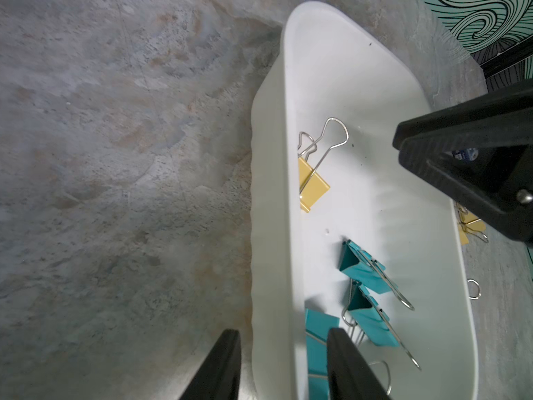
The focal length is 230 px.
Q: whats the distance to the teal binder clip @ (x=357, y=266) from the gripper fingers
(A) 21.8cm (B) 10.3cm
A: B
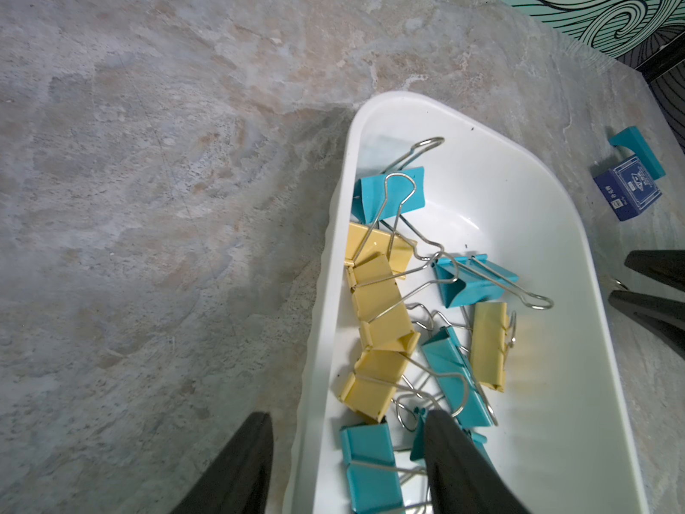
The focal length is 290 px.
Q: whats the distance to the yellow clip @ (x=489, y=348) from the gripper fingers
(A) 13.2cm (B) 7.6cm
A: A
